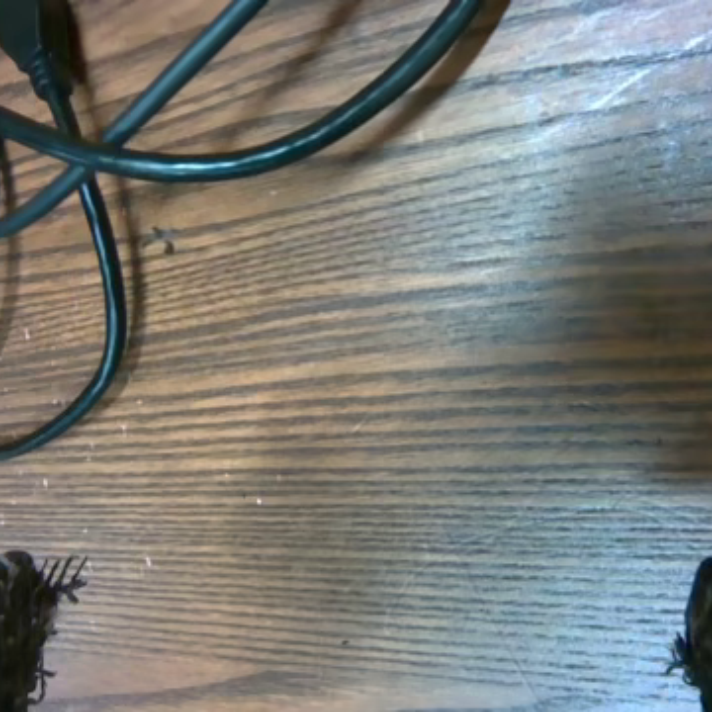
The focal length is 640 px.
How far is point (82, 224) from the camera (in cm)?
15.9
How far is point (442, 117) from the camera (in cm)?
12.3
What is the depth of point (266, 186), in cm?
13.9
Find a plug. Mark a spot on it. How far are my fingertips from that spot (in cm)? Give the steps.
Where the fingertips would meet: at (376, 588), depth ≈ 9.5 cm
Plug: at (24, 30), depth ≈ 14.5 cm
Forward = object depth − fingertip depth = 14.5 − 9.5 = 5.0 cm
Right of the fingertips ≈ -8.1 cm
Down from the fingertips ≈ -10.8 cm
Total distance = √(forward² + right² + down²) = √(5.0² + (-8.1)² + (-10.8)²) = 14.4 cm
